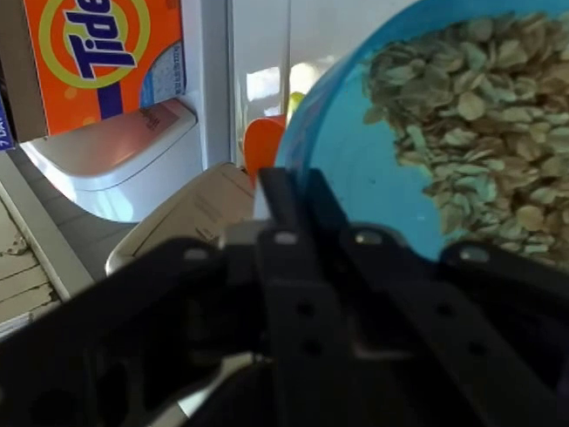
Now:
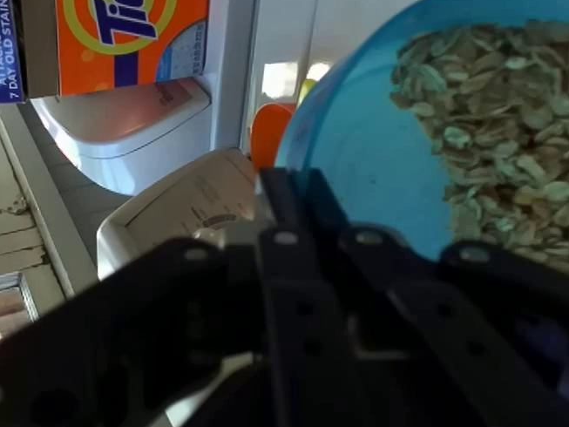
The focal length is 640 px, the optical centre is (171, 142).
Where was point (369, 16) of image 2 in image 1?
[344, 22]
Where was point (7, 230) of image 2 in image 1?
[11, 272]
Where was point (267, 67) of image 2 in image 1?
[250, 77]
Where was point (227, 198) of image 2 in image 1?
[229, 214]
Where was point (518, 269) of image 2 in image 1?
on the gripper
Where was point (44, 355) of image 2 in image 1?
on the gripper
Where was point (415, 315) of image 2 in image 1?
on the gripper
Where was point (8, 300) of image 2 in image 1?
hidden
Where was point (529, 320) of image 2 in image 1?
on the gripper
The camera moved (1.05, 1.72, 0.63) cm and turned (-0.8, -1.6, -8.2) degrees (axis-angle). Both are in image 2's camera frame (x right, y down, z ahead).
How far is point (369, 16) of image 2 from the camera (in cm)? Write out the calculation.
Same point in image 1: (344, 22)
Lens distortion: small
With the camera's turn undone = (344, 22) rotated by (0.8, 1.6, 8.2) degrees = (380, 39)
Parallax in y = 39 − 16 = 23 px
Pixels from centre = 39 − 142 = -103 px
Depth = (focal length × move down − pixels from centre × move ahead) / parallax = (640 × 1.72 − (-103) × 0.63) / 23 = (1100.8 − (-64.89)) / 23 = 1165.69 / 23 = 50.7 cm
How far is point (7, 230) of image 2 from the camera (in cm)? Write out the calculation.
Same point in image 1: (11, 272)
Lens distortion: small
With the camera's turn undone = (11, 272) rotated by (0.8, 1.6, 8.2) degrees = (14, 239)
Parallax in y = 239 − 230 = 9 px, too small to triangulate
Depth by eye ≈ 107.7 cm
